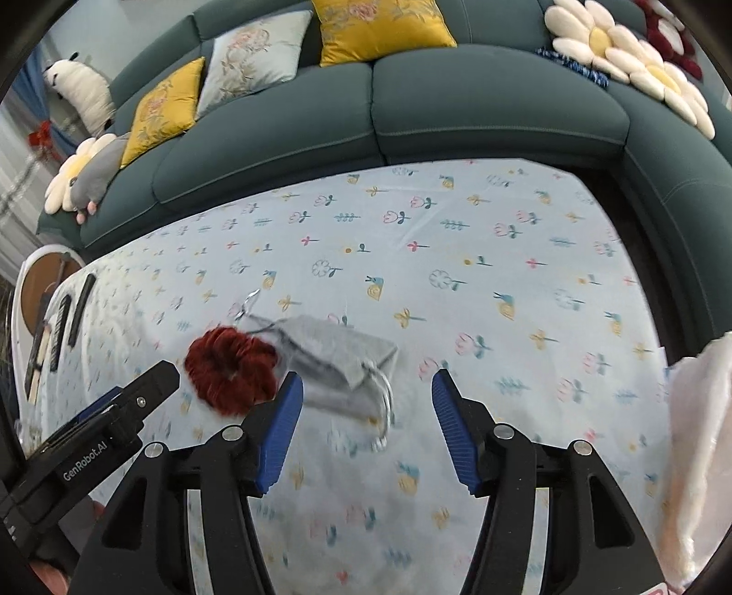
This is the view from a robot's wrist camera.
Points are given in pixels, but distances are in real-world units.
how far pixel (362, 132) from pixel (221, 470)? 65.4 cm
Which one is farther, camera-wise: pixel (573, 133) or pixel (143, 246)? pixel (573, 133)
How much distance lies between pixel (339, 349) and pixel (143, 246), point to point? 38.9 cm
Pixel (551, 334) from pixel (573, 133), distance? 62.9 cm
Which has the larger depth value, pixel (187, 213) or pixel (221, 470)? pixel (187, 213)
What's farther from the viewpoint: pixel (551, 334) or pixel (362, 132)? pixel (362, 132)
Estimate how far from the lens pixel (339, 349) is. 17.6 cm
